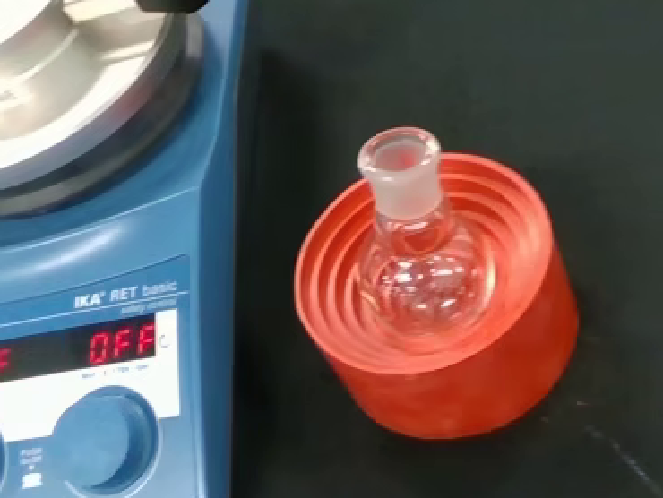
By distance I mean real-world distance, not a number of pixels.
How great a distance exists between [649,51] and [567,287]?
0.448 ft

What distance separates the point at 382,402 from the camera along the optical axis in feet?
1.26

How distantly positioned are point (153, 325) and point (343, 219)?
0.263ft

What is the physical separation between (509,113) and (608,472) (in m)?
0.17

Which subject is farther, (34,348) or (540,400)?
(34,348)

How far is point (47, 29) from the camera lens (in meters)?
0.43

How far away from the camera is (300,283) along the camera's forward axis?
0.40 m

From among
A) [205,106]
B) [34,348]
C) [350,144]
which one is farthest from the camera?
[350,144]

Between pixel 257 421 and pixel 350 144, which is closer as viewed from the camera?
pixel 257 421

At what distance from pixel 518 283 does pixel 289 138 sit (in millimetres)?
172

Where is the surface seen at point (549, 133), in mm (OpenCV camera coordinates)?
(92, -49, 461)

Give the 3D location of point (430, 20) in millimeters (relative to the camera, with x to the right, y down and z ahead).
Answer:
(48, -111, 528)

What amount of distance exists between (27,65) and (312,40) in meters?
0.16

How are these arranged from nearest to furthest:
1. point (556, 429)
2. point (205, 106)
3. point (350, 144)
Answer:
point (556, 429) → point (205, 106) → point (350, 144)

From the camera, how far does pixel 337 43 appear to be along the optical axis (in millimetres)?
541

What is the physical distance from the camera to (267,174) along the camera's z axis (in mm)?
503

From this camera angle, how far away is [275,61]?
54.9cm

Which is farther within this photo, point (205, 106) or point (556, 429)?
point (205, 106)

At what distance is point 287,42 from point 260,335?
176mm

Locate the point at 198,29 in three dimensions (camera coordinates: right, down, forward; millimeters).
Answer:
(-57, -95, 472)

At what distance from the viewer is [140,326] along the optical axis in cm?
41.0

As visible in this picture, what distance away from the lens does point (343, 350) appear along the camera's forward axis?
14.86 inches

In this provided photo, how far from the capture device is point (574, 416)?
381 mm
